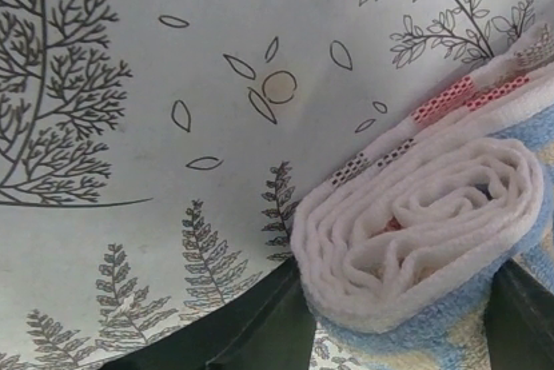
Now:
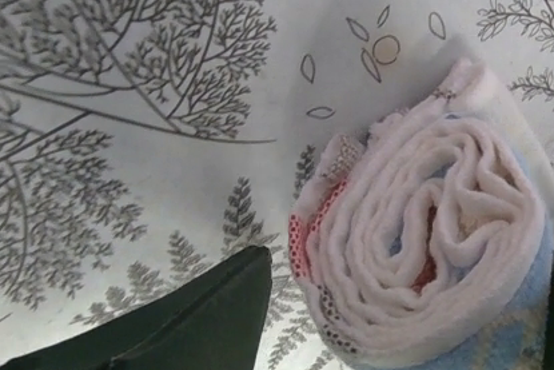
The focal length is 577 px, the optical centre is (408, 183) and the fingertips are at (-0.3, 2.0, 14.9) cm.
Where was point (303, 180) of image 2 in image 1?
[194, 238]
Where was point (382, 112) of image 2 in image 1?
[283, 157]
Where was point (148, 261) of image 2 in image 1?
[2, 346]
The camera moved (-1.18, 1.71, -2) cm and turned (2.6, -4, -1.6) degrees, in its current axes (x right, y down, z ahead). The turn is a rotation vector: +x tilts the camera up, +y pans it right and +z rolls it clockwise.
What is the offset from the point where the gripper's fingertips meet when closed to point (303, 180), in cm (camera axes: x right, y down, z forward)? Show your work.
In image 1: (194, 238)
Lens distortion: small
With the camera's turn undone = (194, 238) rotated by (-2.6, 4, 1.6) degrees = (236, 258)
Parallax in y = 258 − 180 = 78 px
Pixels from centre = 258 − 183 = 75 px
Depth = (focal length × move down − pixels from centre × move ahead) / parallax = (577 × 1.71 − 75 × (-2)) / 78 = (986.67 − (-150)) / 78 = 1136.67 / 78 = 14.6 cm
Right of the camera = (x − centre x) × depth / focal length = (303 − 408) × 14.6 / 577 = -2.7 cm
Down from the camera = (y − centre y) × depth / focal length = (180 − 183) × 14.6 / 577 = -0.1 cm
Offset = (right, down, depth) − fingertips = (-2.7, -0.1, 14.6) − (-0.3, 2.0, 14.9) = (-2.4, -2.1, -0.3) cm
Between the fingers? maybe
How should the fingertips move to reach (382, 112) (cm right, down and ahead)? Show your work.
In image 1: (283, 157)
Lens distortion: small
With the camera's turn undone = (283, 157) rotated by (-2.6, 4, 1.6) degrees = (325, 180)
Parallax in y = 180 − 112 = 68 px
Pixels from centre = 180 − 183 = -3 px
Depth = (focal length × move down − pixels from centre × move ahead) / parallax = (577 × 1.71 − (-3) × (-2)) / 68 = (986.67 − 6) / 68 = 980.67 / 68 = 14.4 cm
Right of the camera = (x − centre x) × depth / focal length = (382 − 408) × 14.4 / 577 = -0.6 cm
Down from the camera = (y − centre y) × depth / focal length = (112 − 183) × 14.4 / 577 = -1.8 cm
Offset = (right, down, depth) − fingertips = (-0.6, -1.8, 14.4) − (-0.3, 2.0, 14.9) = (-0.3, -3.8, -0.5) cm
Between the fingers? no
